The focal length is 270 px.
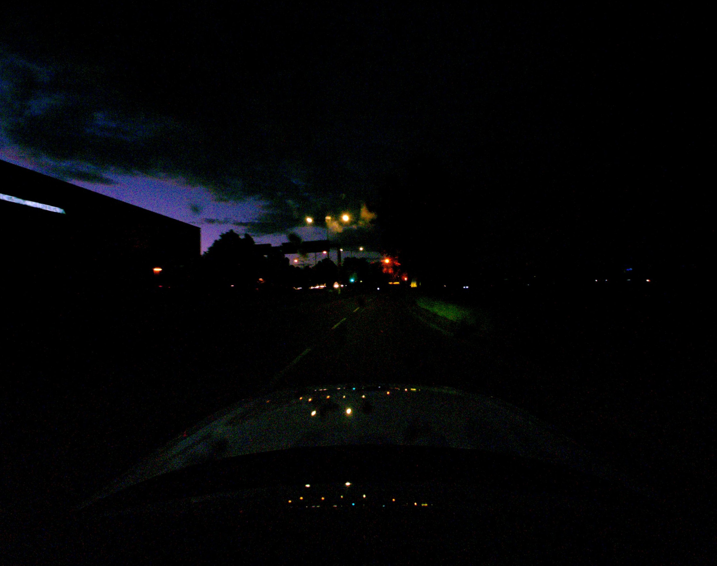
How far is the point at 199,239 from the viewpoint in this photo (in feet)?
202

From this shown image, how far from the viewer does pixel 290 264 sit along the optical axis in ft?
239

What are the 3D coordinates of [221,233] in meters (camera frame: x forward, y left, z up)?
(56.83, 30.17, 10.09)

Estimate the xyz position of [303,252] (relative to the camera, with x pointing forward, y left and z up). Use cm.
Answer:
(3820, 854, 405)

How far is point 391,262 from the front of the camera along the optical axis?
33.2m

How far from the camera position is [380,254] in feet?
112

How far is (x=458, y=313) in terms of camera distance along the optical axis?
8636 millimetres

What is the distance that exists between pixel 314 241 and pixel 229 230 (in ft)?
98.4

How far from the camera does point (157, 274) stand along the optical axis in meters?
42.8

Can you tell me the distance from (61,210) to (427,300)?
47816mm

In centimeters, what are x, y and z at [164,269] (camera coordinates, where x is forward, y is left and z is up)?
(5204, 3862, 232)

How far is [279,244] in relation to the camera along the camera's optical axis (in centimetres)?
3754

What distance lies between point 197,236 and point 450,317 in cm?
6673

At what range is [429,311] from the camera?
1207cm

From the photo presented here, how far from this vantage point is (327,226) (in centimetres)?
2782

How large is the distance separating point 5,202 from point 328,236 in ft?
116
